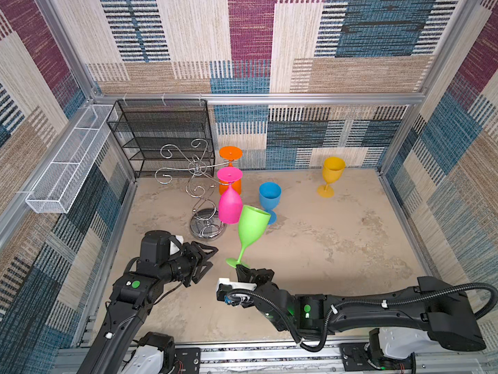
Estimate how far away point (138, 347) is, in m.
0.631
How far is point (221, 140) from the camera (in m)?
1.148
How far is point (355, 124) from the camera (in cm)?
111.0
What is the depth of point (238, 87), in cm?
96.3
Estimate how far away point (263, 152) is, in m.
1.211
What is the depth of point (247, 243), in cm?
73.9
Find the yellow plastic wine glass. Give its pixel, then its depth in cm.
(332, 169), 102.4 cm
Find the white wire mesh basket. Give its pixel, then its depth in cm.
(56, 192), 70.9 cm
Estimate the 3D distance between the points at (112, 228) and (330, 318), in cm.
93.3
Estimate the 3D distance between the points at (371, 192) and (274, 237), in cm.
49.8
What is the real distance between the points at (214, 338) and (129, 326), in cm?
38.5
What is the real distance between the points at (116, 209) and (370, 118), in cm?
114.4
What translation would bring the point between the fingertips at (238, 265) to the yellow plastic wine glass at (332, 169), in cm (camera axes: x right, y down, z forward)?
35.8, -29.7, 29.7
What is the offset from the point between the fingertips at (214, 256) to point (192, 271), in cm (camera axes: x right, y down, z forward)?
-4.2, 1.6, -9.4
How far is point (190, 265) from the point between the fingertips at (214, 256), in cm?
10.6
